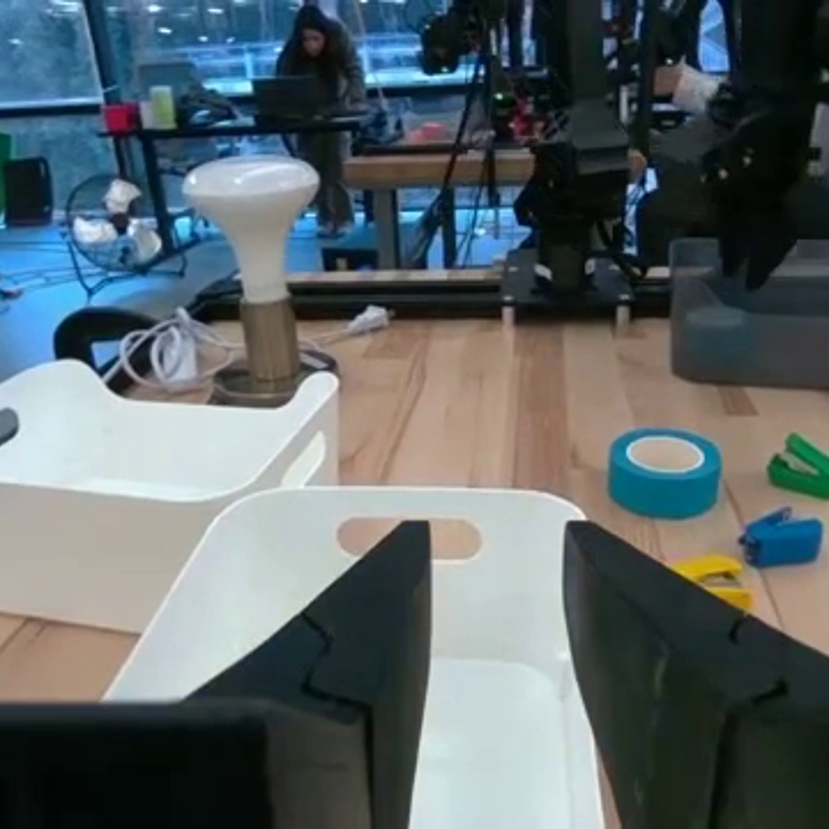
What are the camera-frame x, y, z coordinates of the roll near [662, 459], in cm? The axes are x right, y down, z forward.
Answer: (12.9, 2.1, 42.2)
